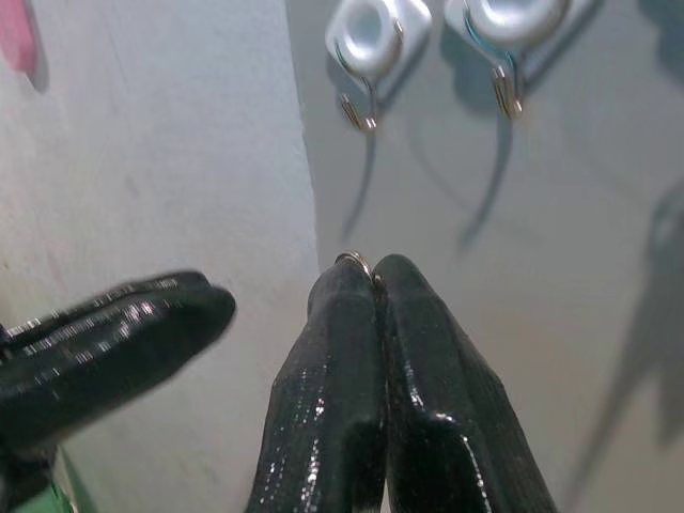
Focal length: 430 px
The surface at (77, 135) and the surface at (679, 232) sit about 50.1 cm from each other.
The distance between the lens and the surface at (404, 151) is 17.8 cm.
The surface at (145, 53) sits 30.8 cm from the camera.
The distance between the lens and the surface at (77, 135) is 44.2 cm.
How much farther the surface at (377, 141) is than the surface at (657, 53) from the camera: 7.0 cm.
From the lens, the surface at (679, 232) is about 12.3 cm away.
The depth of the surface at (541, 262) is 15.2 cm.
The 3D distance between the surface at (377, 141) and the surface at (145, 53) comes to 22.0 cm.
